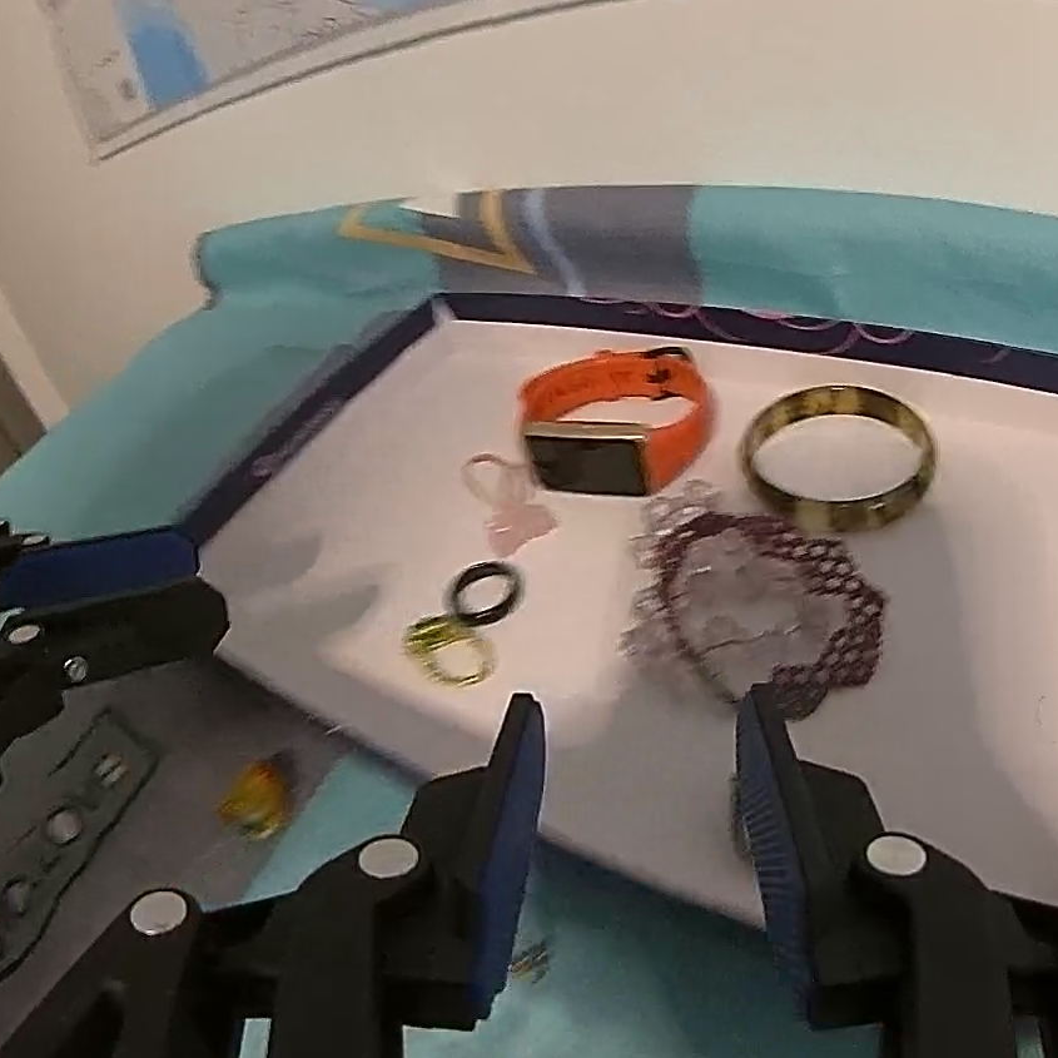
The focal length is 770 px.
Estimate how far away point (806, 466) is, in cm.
24.0
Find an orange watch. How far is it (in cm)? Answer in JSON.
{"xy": [594, 458], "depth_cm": 23.9}
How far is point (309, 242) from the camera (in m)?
0.451
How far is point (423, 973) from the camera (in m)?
0.065
